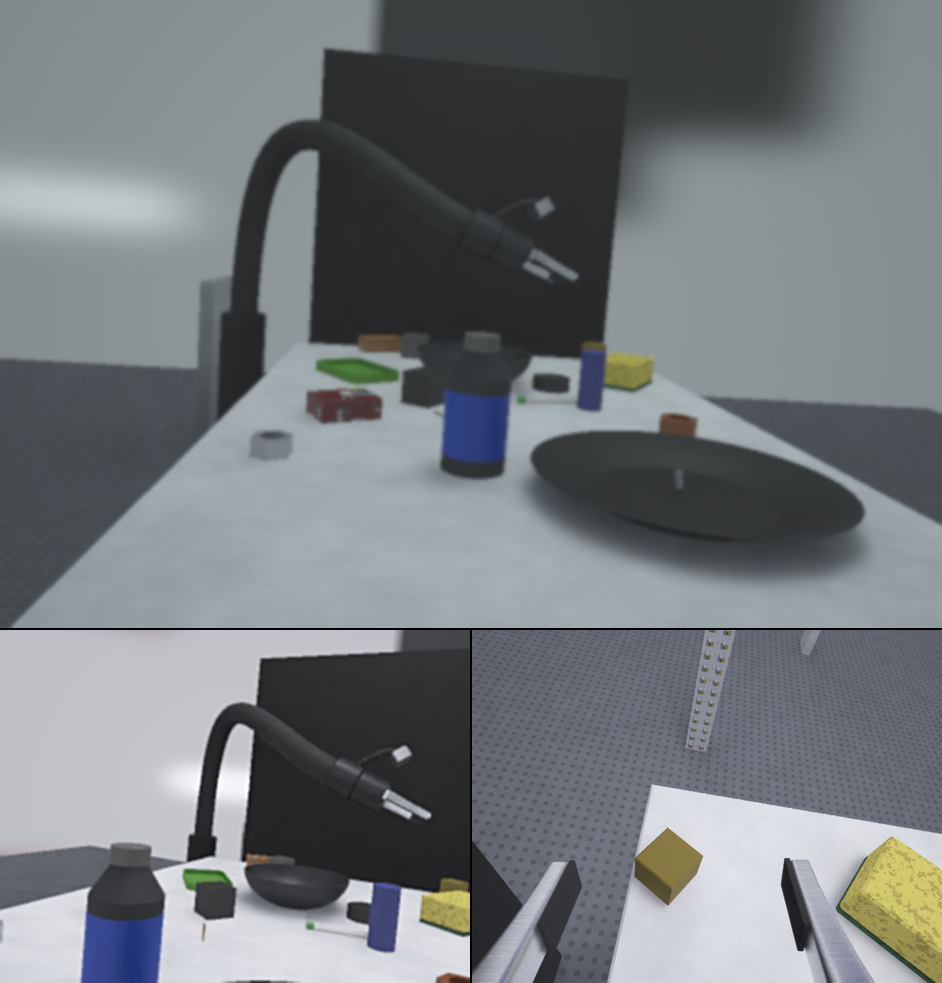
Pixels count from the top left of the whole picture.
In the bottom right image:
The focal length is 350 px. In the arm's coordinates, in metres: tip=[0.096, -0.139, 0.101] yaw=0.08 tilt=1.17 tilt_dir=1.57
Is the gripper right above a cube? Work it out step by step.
Cube: at (667, 865)
Where the gripper would land if lowered straight down: (657, 959)
Error right in the image ~ 0.001 m
Error up in the image ~ 0.053 m
Image right, in the arm's axes = (cos(yaw), sin(yaw)) = (cos(0.08), sin(0.08)) = (0.997, 0.080)
Image up, in the arm's axes = (-sin(yaw), cos(yaw)) = (-0.080, 0.997)
Move = error right * image right + error up * image up = 0.001 * (0.997, 0.080) + 0.053 * (-0.080, 0.997) = (-0.003, 0.053) m
Target = tip + move = (0.096, -0.139) + (-0.003, 0.053) = (0.093, -0.086) m
Length of the move = sqrt((-0.003)**2 + 0.053**2) = 0.053 m
Lined up (within 0.02 m)? 0.053 >= 0.02, so no
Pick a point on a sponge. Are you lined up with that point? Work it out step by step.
Sponge: at (899, 906)
Where the gripper would land if lowered straight down: (657, 959)
Error right in the image ~ 0.164 m
Error up in the image ~ 0.031 m
Image right, in the arm's axes = (cos(yaw), sin(yaw)) = (cos(0.08), sin(0.08)) = (0.997, 0.080)
Image up, in the arm's axes = (-sin(yaw), cos(yaw)) = (-0.080, 0.997)
Move = error right * image right + error up * image up = 0.164 * (0.997, 0.080) + 0.031 * (-0.080, 0.997) = (0.161, 0.044) m
Target = tip + move = (0.096, -0.139) + (0.161, 0.044) = (0.257, -0.095) m
Length of the move = sqrt(0.161**2 + 0.044**2) = 0.167 m
Lined up (within 0.02 m)? 0.167 >= 0.02, so no
